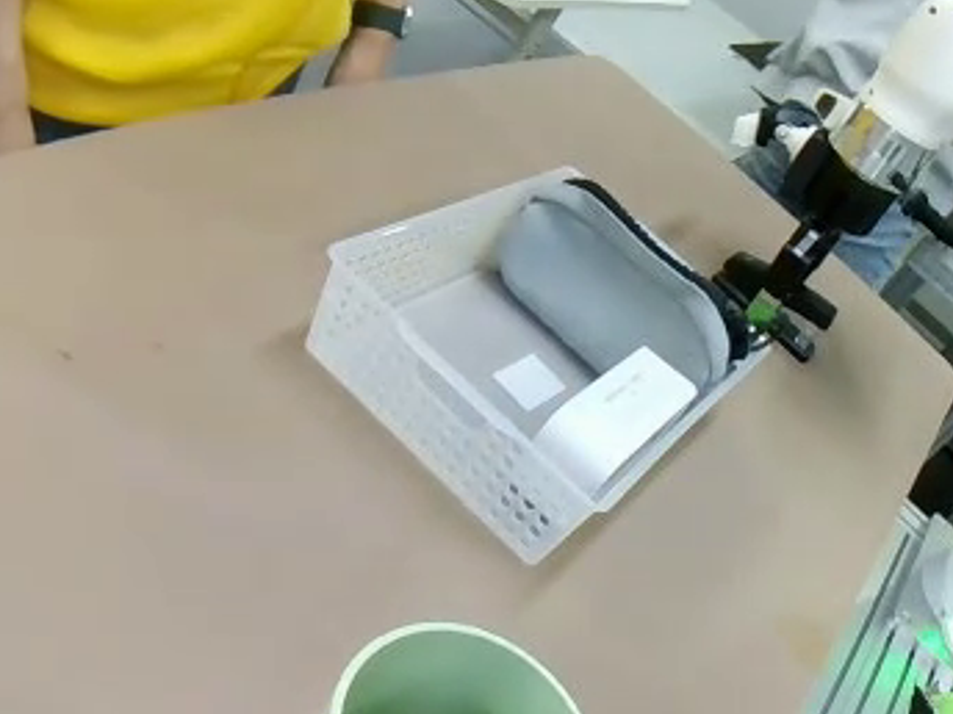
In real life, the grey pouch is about 18.1 cm long.
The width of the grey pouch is 9.8 cm.
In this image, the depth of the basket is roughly 56.0 cm.
